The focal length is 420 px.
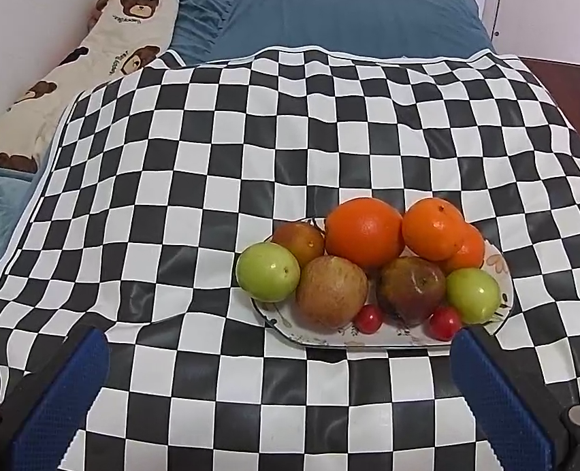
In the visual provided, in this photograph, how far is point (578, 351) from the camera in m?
0.328

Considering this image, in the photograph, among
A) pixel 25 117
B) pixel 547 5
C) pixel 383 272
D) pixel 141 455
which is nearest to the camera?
pixel 141 455

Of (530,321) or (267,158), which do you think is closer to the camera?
(530,321)

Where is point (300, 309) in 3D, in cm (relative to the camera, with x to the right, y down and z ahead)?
(1.0, 6.6, 37.0)

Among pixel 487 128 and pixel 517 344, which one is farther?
pixel 487 128

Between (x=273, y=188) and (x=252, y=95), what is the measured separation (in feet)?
0.419

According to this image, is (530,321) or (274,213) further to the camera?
(274,213)

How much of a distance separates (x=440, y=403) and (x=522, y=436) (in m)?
0.289

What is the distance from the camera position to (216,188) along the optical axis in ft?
1.483

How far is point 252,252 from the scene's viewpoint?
36.6 cm

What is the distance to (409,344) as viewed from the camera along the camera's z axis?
35.8 centimetres

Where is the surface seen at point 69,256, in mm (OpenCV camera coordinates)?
(-262, 29, 447)

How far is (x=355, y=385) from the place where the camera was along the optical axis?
349 mm

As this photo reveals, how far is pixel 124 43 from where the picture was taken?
1.231 metres

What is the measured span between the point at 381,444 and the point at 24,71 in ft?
4.504

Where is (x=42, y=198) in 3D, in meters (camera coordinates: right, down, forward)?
(-0.350, -0.047, 0.514)

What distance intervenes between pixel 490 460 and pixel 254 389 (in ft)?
0.733

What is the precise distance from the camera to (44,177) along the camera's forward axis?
53.5 centimetres

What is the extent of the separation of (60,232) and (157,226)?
0.508 ft

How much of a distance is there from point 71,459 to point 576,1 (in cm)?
248.4

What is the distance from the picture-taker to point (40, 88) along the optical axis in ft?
3.477

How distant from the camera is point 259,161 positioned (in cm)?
47.2

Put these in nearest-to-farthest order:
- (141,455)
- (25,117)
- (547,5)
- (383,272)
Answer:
(141,455) → (383,272) → (25,117) → (547,5)
